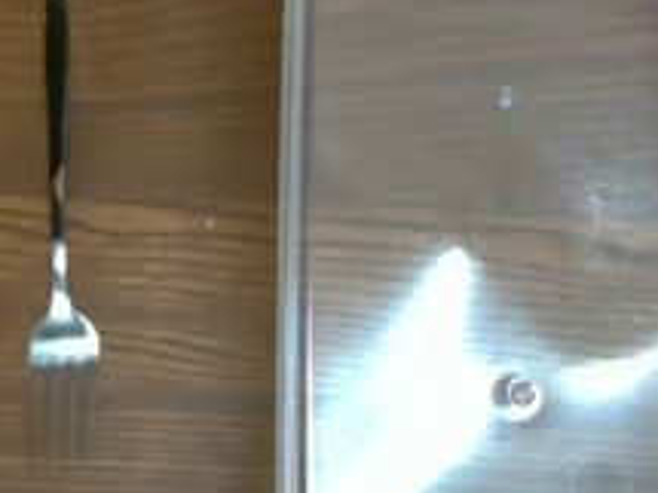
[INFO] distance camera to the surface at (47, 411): 0.349 m
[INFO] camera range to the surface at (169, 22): 0.402 m
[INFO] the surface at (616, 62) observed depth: 0.415 m
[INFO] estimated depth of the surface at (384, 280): 0.376 m
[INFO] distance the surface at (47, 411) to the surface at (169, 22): 0.162 m
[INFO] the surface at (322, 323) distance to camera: 0.369 m
